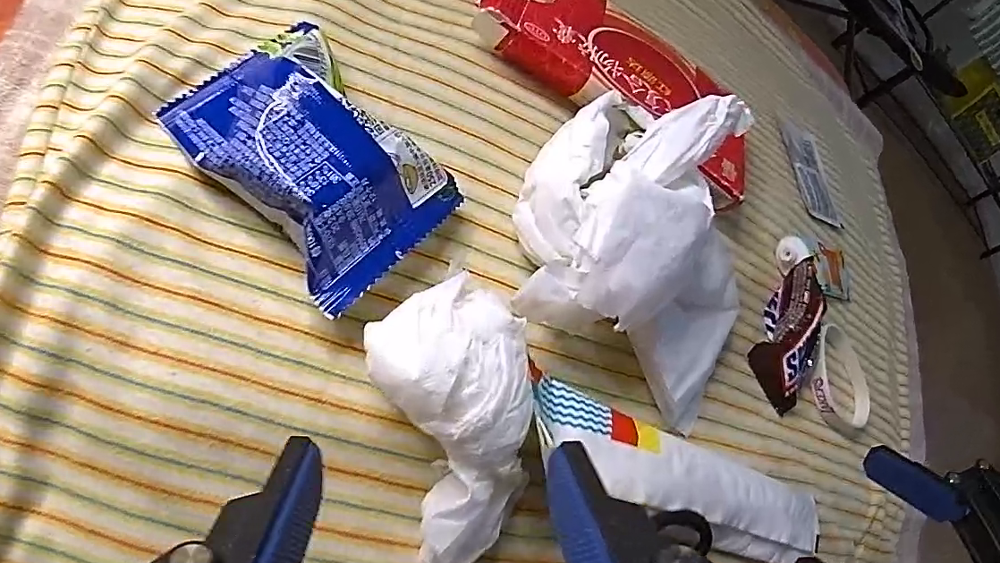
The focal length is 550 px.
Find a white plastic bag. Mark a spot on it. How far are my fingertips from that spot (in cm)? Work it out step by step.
Where the fingertips would meet: at (429, 458), depth: about 13.1 cm
White plastic bag: at (450, 355), depth: about 13.1 cm
Ahead = object depth - fingertip depth = 13.1 - 13.1 = 0.0 cm
Right of the fingertips: about 0.5 cm
Down from the fingertips: about -2.5 cm
Total distance = sqrt(ahead^2 + right^2 + down^2) = sqrt(0.0^2 + 0.5^2 + (-2.5)^2) = 2.5 cm
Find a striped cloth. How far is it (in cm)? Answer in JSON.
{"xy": [147, 347], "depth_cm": 13.9}
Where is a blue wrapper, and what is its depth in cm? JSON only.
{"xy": [355, 193], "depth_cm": 15.0}
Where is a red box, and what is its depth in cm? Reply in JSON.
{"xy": [563, 32], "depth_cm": 20.7}
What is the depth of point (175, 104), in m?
0.160
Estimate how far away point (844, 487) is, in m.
0.242
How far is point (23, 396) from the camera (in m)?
0.120
